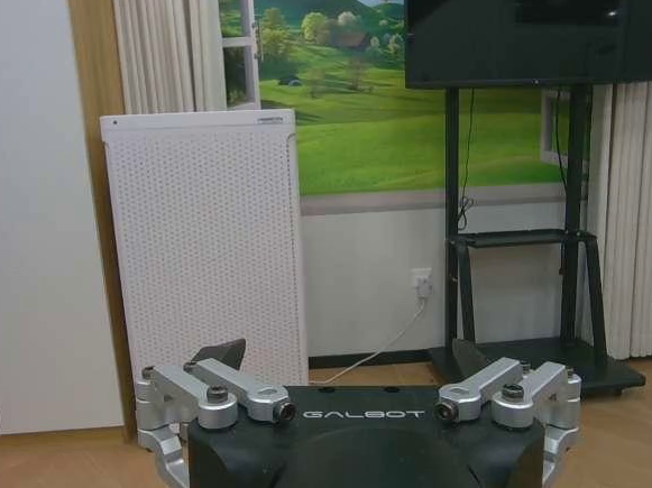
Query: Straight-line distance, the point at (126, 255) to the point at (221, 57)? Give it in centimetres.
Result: 82 cm
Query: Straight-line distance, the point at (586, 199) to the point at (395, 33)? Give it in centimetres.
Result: 105 cm
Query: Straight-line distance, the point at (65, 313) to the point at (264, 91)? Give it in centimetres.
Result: 106 cm
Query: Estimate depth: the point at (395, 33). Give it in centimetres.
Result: 173 cm
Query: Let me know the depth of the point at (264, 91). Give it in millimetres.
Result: 1747 mm
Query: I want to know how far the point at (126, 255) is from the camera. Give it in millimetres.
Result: 1309 mm
